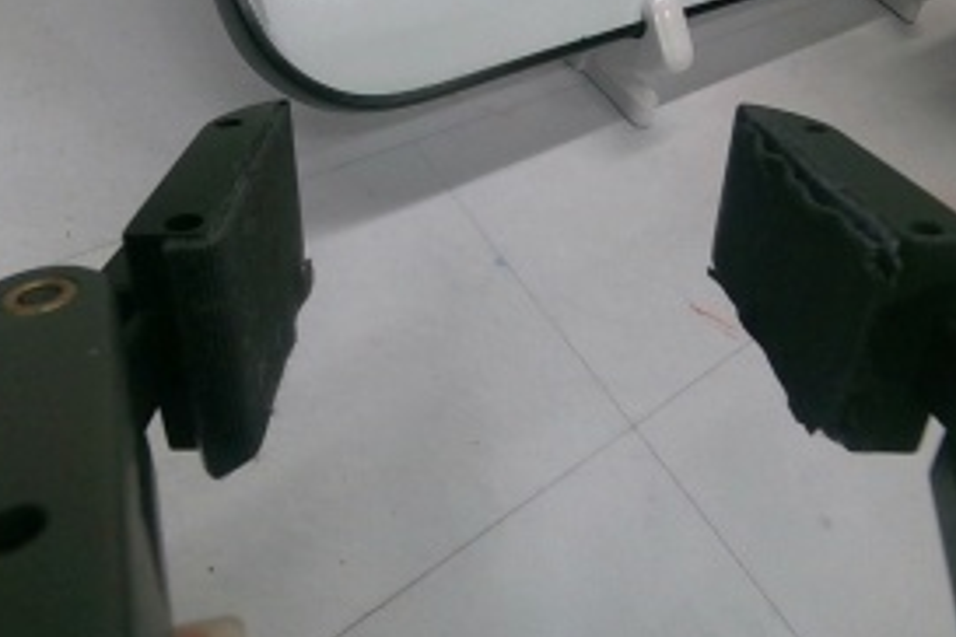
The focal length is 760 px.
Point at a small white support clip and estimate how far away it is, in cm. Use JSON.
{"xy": [632, 64], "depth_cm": 22.2}
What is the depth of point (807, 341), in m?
0.09
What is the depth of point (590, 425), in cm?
16.8
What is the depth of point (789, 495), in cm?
17.0
